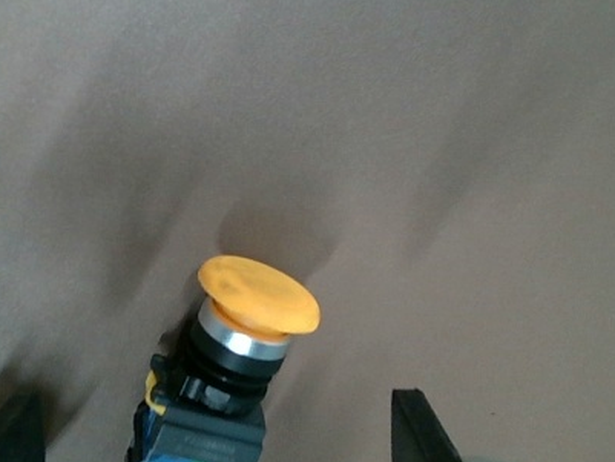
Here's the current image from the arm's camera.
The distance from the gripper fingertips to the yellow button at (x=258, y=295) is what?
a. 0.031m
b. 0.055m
a.

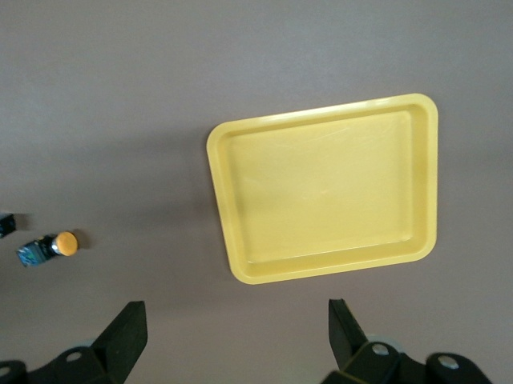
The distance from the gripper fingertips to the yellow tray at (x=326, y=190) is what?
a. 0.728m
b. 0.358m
b.

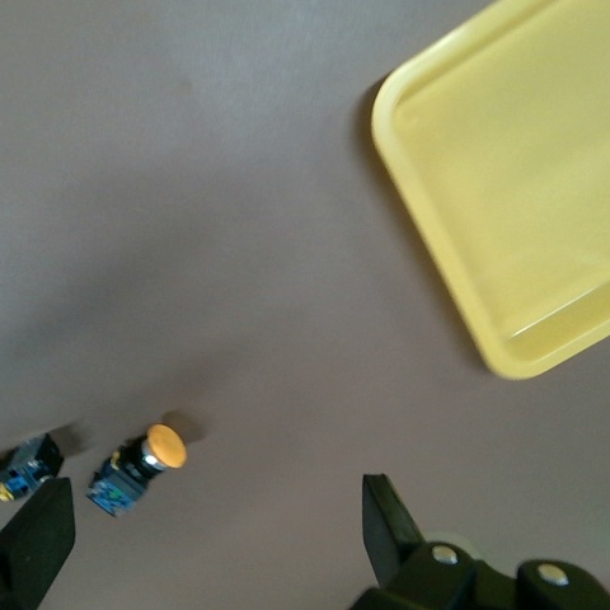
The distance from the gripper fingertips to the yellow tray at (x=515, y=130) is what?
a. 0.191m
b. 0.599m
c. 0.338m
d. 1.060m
c.

